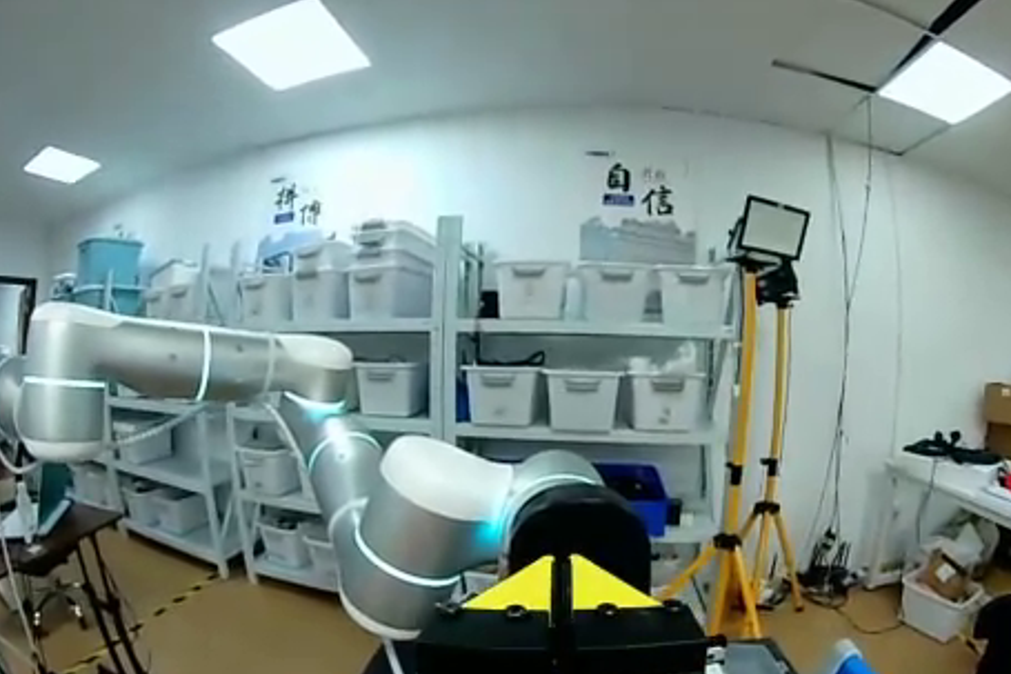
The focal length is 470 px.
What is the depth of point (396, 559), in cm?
32.8
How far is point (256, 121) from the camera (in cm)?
203.2
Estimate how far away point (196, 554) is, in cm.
198.1
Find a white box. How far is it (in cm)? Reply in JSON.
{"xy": [583, 399], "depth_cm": 174.0}
